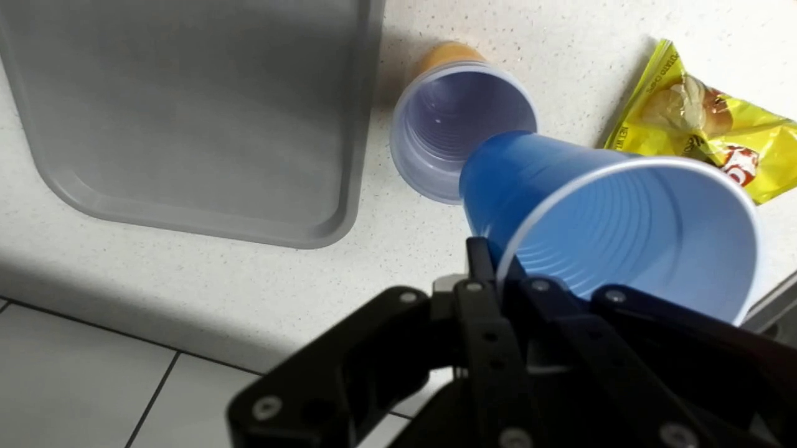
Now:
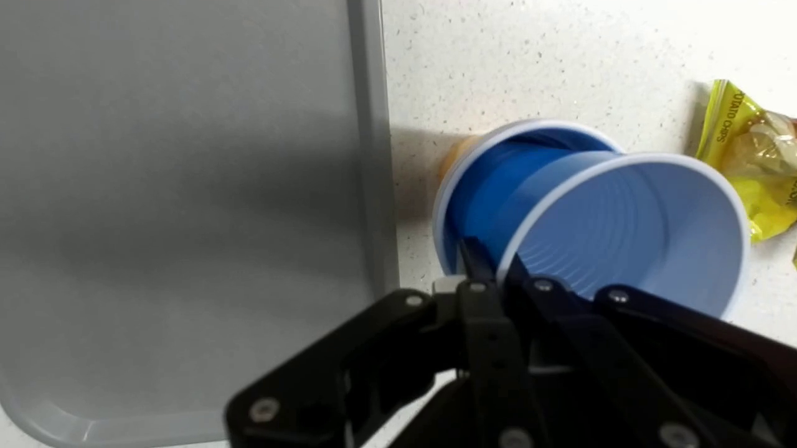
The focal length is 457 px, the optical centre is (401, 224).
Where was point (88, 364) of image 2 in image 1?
[106, 148]
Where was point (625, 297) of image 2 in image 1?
on the gripper
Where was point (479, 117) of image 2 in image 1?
[462, 21]
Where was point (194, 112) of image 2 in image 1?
out of view
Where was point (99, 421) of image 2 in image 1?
[109, 196]
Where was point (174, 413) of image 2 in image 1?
[169, 205]
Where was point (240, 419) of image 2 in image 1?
on the gripper
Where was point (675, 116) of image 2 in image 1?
[624, 62]
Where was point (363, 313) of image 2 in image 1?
on the gripper
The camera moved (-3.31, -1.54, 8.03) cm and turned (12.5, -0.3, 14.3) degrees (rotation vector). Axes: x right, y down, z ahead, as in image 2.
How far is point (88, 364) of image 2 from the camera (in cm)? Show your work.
Same point in image 1: (106, 148)
Lens distortion: small
Corrected for the turn = (106, 148) rotated by (-12.5, 0.3, -14.3) degrees = (111, 322)
Disparity in y = 322 - 364 = -42 px
Pixels from centre = 322 - 224 = 98 px
Depth = (focal length * move down - pixels from centre * move ahead) / disparity = (457 * (-1.54) - 98 * 8.03) / (-42) = (-703.78 - 786.94) / (-42) = -1490.72 / (-42) = 35.5 cm
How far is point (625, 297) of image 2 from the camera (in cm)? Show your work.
Same point in image 1: it moves with the camera, so can't triangulate
Depth ≈ 11.9 cm
